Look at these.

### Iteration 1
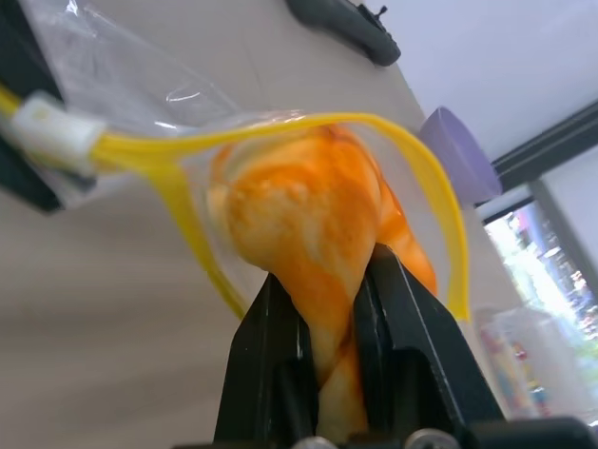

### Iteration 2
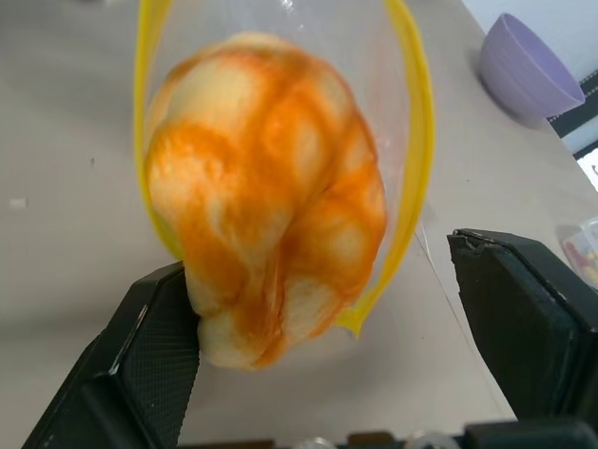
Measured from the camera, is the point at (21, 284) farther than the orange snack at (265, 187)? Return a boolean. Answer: True
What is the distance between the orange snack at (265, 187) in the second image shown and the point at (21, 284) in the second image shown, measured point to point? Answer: Approx. 8.5 cm
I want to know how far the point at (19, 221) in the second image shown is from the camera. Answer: Approx. 10.9 cm
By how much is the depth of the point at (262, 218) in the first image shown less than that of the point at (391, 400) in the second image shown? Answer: 6.9 cm
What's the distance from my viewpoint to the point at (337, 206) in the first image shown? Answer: Approx. 6.2 cm
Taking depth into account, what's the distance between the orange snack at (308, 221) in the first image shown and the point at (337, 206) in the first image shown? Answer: Approx. 0.5 cm
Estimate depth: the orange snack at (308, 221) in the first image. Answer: Approx. 6.1 cm
